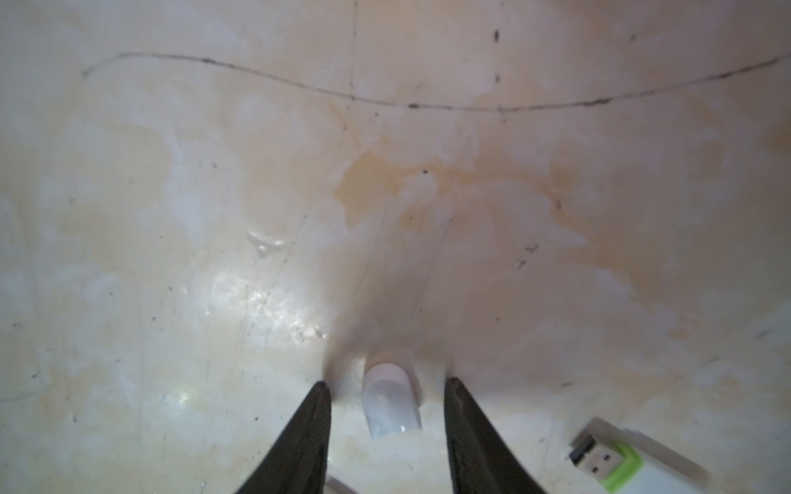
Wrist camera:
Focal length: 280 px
the small white cap at <388, 395> est. width (mm)	17
the small white cap at <388, 395> range from camera (mm)	89
